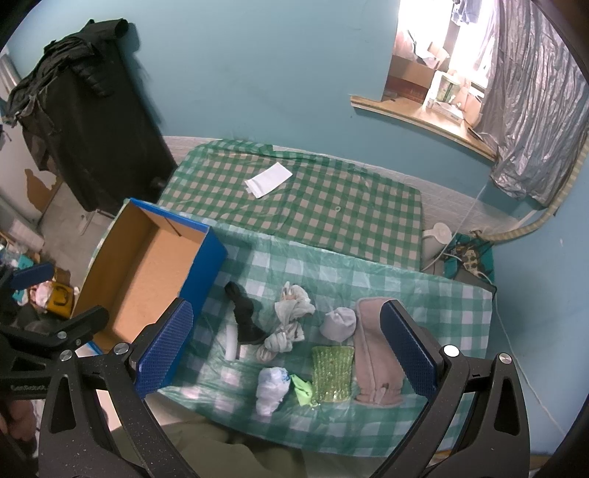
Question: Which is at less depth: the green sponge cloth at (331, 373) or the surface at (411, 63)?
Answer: The green sponge cloth at (331, 373).

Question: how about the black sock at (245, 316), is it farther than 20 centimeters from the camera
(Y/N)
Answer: Y.

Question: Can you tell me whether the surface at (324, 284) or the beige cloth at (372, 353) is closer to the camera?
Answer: The beige cloth at (372, 353).

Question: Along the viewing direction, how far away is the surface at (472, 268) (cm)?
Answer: 99.9 centimeters.

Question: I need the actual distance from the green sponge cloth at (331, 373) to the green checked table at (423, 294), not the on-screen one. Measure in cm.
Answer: 24.4 centimeters.

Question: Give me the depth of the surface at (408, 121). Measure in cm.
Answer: 62.8 centimeters.

